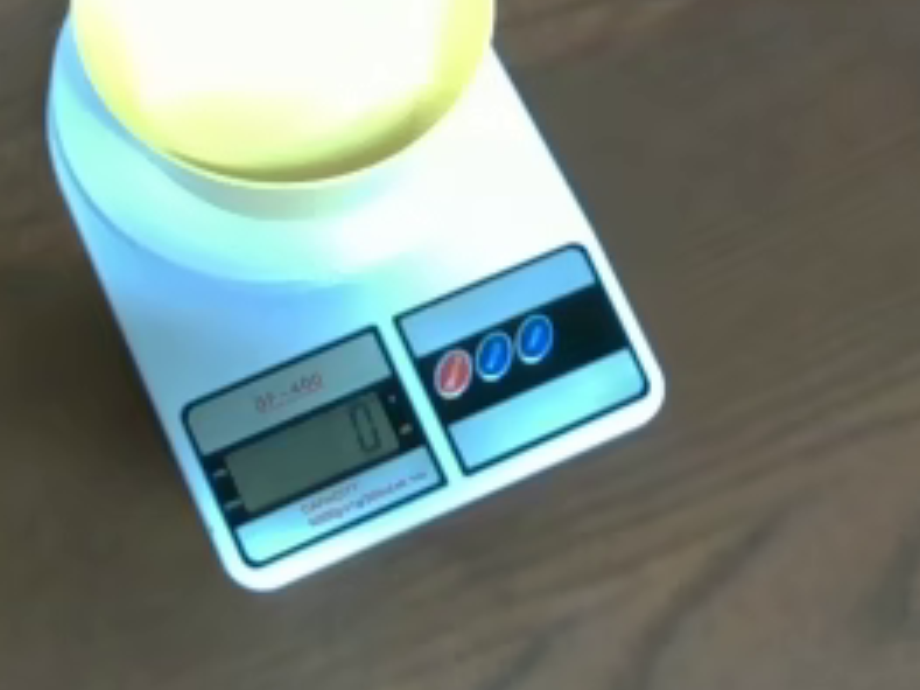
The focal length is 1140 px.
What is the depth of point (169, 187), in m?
0.33
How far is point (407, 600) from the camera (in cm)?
36.0
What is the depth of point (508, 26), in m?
0.41
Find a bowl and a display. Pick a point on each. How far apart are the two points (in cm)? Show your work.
Bowl: pixel (271, 19), depth ≈ 36.0 cm
Display: pixel (313, 432), depth ≈ 35.3 cm
Gap in the image plane ≈ 13.2 cm
Depth gap = 36.0 - 35.3 = 0.7 cm
Straight-line distance = √(gap in the image plane² + depth gap²) = √(13.2² + 0.7²) = 13.2 cm
